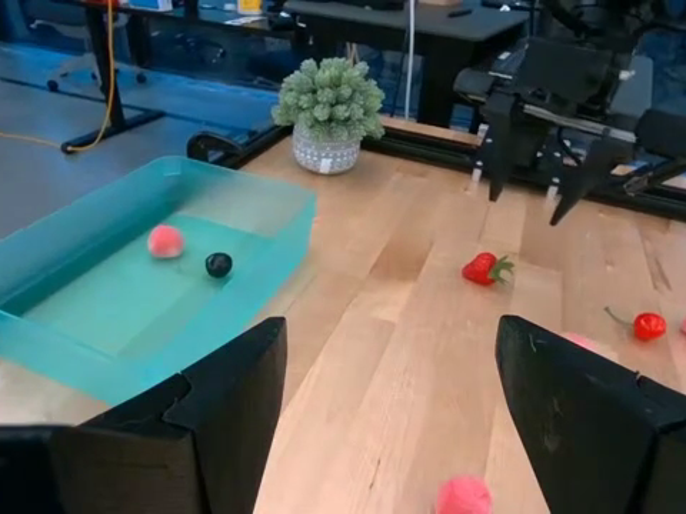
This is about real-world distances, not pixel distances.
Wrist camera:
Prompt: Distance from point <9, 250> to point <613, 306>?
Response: 21.3 inches

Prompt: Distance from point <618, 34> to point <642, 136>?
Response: 3.1 inches

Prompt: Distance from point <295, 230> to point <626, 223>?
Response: 17.9 inches

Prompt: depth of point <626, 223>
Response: 23.8 inches

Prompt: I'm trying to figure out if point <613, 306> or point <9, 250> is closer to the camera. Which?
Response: point <9, 250>

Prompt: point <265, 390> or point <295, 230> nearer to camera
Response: point <265, 390>

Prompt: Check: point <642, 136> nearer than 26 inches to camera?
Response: yes

